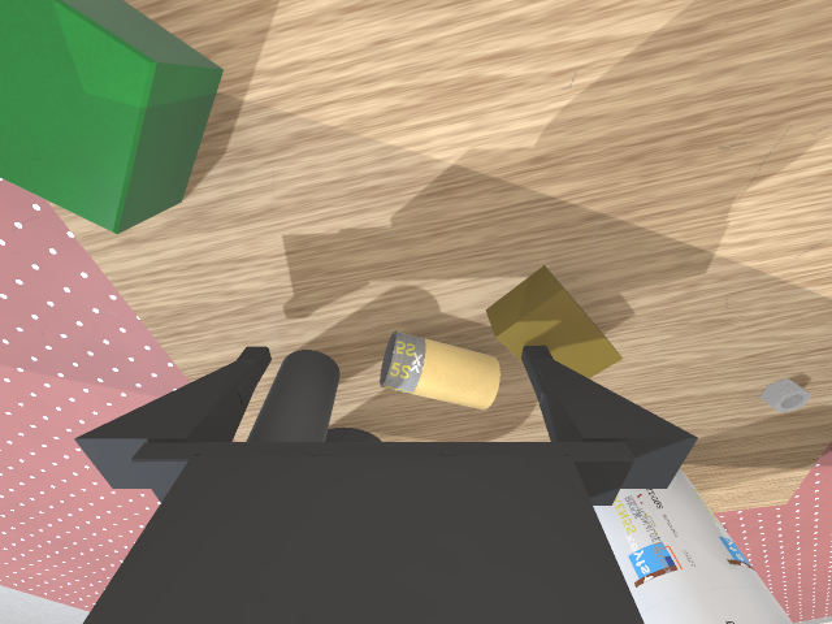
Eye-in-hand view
The distance between the lens and the can @ 684,559 is 7 inches.
Compared with the fingertips, the nut @ 784,390 sits off to the side by 8 inches right.
The block @ 550,325 has a depth from the camera of 5 inches.
According to the wrist camera, the can @ 684,559 sits relative to the claw's center line at 4 inches down.
Looking through the camera, point 573,234 is about 5 inches away.
